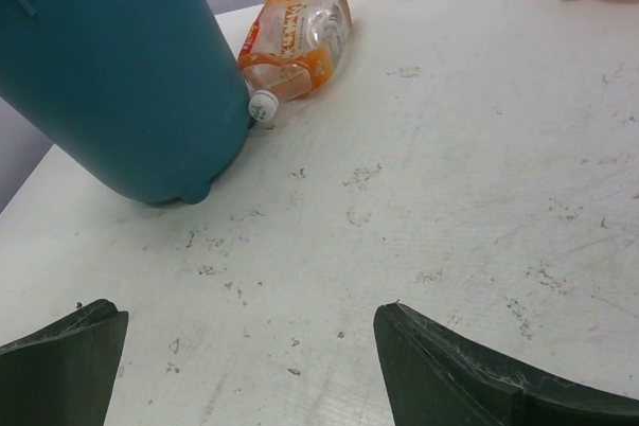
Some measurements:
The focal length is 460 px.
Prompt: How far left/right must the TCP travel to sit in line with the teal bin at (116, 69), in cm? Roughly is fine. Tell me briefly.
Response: 11 cm left, approximately.

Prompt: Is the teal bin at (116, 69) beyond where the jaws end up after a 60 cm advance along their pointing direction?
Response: no

